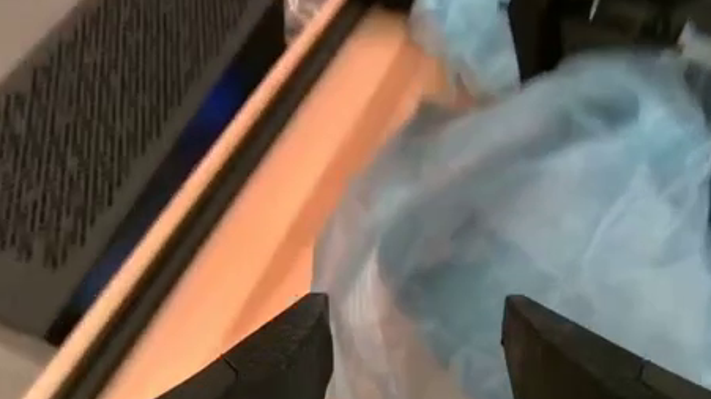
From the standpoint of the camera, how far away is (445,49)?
399 millimetres

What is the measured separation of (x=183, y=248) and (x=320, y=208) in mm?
114

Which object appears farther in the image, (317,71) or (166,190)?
(166,190)

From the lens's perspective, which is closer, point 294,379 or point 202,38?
point 294,379

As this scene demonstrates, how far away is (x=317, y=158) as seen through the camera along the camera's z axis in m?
0.462

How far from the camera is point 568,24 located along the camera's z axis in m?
0.233

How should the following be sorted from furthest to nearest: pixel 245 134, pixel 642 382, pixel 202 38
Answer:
pixel 202 38, pixel 245 134, pixel 642 382

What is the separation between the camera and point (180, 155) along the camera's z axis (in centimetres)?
65.1

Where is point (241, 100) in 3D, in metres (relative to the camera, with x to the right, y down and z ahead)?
(-0.160, -0.139, 0.740)

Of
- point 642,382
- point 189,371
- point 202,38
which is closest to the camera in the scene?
point 642,382

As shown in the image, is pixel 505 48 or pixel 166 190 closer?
pixel 505 48

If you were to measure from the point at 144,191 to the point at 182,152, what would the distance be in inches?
2.81

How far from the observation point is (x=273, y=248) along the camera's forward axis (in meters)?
0.414

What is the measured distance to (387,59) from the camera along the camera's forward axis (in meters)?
0.531

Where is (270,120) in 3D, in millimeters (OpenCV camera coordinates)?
(-76, -70, 467)

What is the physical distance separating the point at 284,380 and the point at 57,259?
1.906ft

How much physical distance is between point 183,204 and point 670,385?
1.303 ft

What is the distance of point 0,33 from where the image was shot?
4.802 ft

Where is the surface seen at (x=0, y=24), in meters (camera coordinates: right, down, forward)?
(-0.982, -0.483, 1.480)

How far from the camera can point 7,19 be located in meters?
1.493

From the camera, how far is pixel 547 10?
0.236 m

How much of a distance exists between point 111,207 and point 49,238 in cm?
7.0

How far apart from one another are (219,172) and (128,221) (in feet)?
0.727
